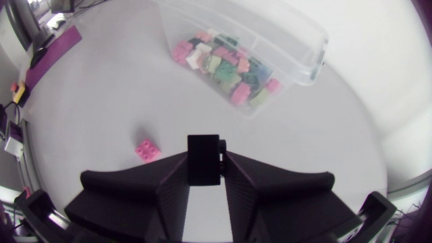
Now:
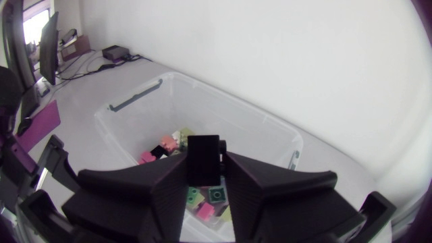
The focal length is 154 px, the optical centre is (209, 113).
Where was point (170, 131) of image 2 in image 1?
[205, 28]
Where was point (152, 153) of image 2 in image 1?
[189, 42]
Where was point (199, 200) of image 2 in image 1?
[236, 80]
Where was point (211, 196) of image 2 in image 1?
[247, 79]
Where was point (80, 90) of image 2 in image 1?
[102, 11]
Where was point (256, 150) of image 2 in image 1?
[289, 42]
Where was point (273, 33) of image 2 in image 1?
out of view
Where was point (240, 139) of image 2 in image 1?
[275, 31]
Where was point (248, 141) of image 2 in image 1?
[282, 33]
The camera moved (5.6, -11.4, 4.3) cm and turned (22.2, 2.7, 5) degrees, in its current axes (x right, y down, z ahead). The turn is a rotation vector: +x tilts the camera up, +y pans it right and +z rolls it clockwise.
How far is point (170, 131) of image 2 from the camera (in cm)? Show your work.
In image 1: (205, 28)
Lens distortion: too large to triangulate
Depth by eye ~ 37.5 cm
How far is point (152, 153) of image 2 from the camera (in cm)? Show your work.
In image 1: (189, 42)
Lens distortion: too large to triangulate
Depth by eye ~ 32.4 cm
